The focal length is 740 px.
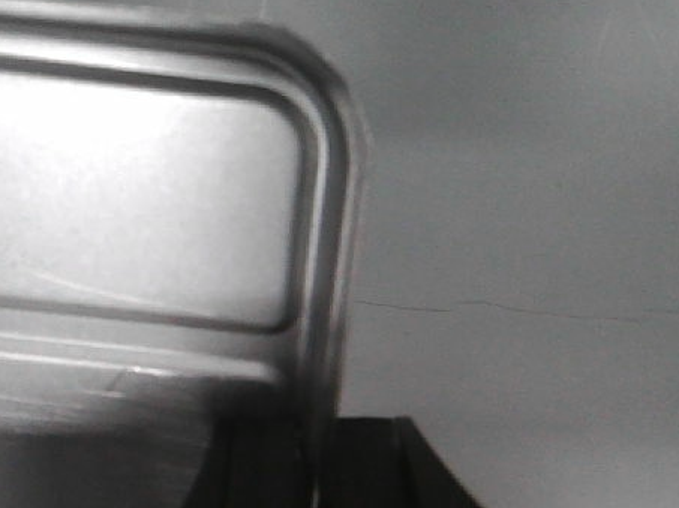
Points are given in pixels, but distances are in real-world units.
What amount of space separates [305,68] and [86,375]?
0.185 ft

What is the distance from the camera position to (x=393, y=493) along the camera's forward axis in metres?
0.092

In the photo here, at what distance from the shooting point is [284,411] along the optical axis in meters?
0.117

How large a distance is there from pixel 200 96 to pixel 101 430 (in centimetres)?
5.1

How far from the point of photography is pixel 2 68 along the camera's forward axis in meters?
0.110

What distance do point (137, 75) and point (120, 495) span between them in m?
0.065

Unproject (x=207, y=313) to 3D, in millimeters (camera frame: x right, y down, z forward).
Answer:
(-21, 10, 117)

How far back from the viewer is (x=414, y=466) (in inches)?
3.75

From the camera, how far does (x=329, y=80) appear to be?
10.8 cm

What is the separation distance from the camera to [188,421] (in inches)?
4.35

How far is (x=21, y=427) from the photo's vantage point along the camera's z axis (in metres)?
0.106

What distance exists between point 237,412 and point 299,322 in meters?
0.017

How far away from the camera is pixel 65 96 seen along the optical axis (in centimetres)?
11.1

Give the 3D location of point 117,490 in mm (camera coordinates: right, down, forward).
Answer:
(-34, 37, 113)

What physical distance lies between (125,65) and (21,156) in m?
0.022

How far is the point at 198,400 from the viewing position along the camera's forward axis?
114 millimetres

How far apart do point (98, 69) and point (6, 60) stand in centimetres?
1.4

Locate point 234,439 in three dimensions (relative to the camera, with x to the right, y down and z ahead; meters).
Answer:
(-0.015, 0.027, 0.105)
